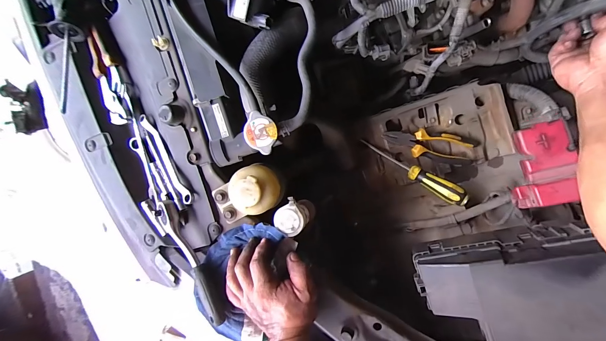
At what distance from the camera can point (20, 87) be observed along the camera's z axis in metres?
1.28

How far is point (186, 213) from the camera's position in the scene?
45.6 centimetres

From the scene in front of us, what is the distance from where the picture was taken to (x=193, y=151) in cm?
44.0

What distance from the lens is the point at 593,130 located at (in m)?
0.31

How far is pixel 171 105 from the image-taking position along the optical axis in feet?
1.40

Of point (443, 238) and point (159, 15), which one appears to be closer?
point (159, 15)

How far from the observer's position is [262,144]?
37.0 cm

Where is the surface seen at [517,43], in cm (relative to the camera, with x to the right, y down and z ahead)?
(36.1, -21.4, 47.8)

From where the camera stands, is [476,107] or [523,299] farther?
[476,107]

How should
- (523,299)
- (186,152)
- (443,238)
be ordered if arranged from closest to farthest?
(523,299), (186,152), (443,238)

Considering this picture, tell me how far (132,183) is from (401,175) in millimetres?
499

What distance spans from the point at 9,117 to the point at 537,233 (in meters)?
1.82

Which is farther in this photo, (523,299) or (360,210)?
(360,210)

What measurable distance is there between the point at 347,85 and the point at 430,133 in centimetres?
19.1

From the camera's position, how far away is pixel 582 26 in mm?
395

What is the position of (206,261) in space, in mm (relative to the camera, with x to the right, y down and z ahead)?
(-146, 139, 431)

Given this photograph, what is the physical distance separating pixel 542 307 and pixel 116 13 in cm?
71.0

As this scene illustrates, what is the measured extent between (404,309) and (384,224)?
6.20 inches

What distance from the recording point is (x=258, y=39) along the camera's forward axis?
1.334 feet

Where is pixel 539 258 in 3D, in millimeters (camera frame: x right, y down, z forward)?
(277, 103, 333)

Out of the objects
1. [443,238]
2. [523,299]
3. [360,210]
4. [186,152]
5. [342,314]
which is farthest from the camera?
[360,210]

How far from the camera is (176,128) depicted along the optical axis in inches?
17.06

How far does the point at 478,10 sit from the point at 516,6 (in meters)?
0.07
